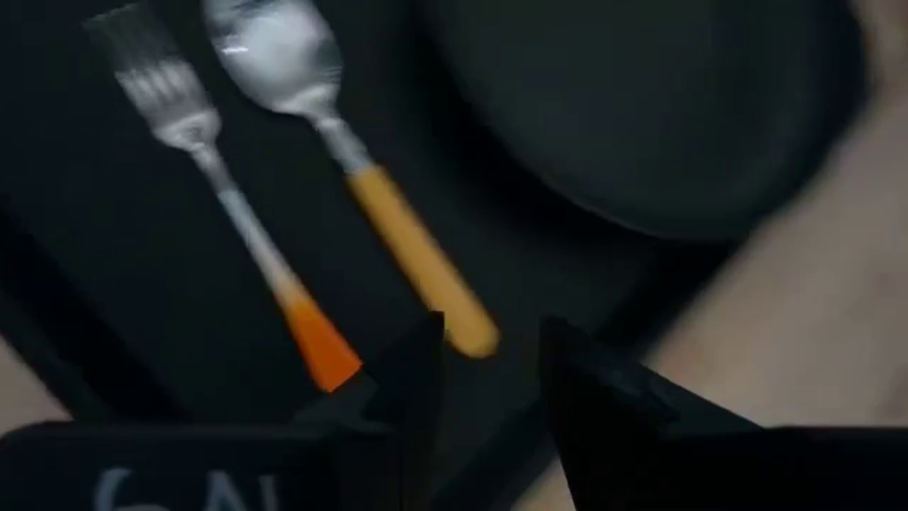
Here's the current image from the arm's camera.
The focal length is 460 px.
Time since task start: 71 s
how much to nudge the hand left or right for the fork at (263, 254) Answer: Left by 8.6 cm
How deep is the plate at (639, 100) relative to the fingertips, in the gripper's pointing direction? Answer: About 16.2 cm
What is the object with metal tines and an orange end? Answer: A fork
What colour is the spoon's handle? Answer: Yellow-orange
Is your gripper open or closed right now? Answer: My gripper is open, with a gap between its fingers.
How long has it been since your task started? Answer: 71 seconds
